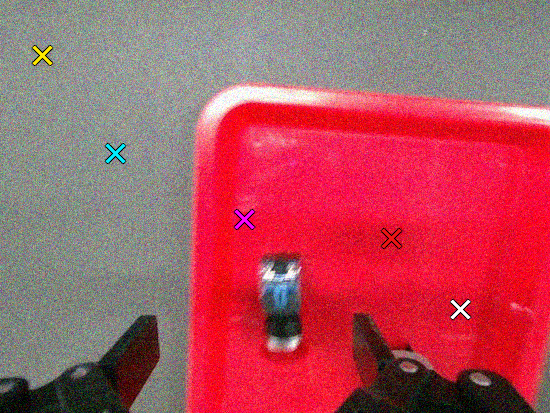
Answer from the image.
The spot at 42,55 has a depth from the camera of 250 mm.
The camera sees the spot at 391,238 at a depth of 259 mm.
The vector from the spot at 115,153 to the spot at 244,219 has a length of 114 mm.
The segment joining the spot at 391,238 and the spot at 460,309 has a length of 82 mm.
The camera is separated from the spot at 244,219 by 261 mm.
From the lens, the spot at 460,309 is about 266 mm away.
